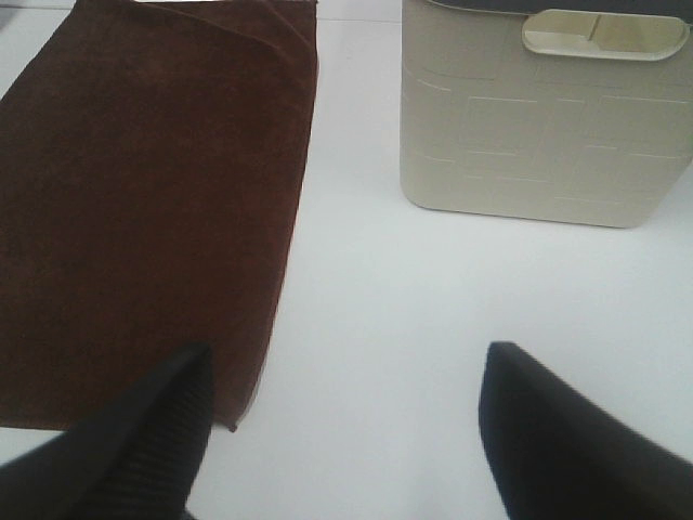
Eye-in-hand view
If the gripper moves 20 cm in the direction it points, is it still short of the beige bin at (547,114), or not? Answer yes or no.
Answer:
Yes
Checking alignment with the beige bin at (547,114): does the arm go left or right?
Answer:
From what I can see, right.
